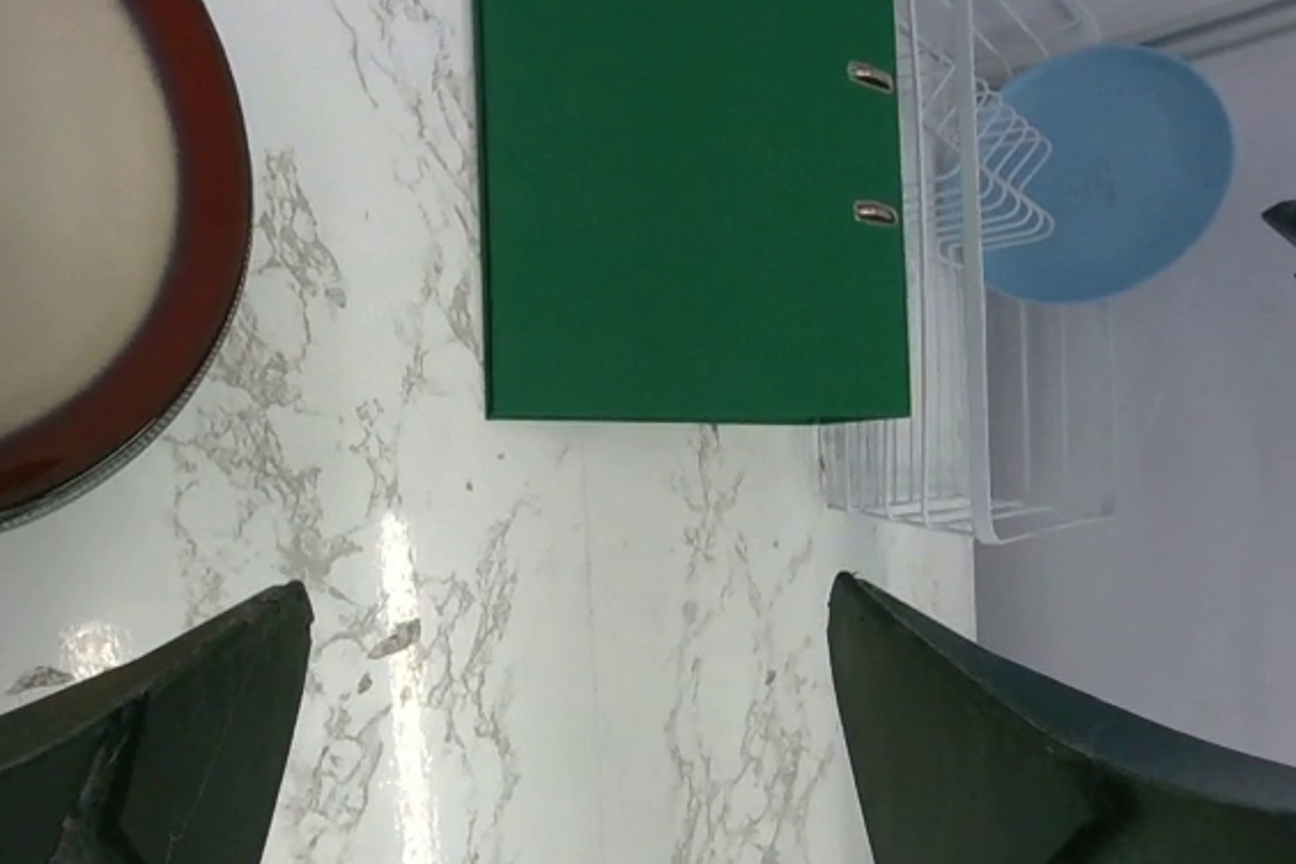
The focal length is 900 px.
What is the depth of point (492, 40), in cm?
38.8
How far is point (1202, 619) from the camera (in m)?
0.756
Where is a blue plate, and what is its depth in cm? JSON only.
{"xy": [1136, 178], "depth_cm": 68.0}
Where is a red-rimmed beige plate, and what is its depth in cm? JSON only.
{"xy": [37, 155], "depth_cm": 24.3}
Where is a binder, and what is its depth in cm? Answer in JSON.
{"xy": [690, 178], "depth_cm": 44.8}
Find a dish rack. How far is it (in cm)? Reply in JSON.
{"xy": [1023, 361], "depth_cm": 84.3}
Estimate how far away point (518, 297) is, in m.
0.396
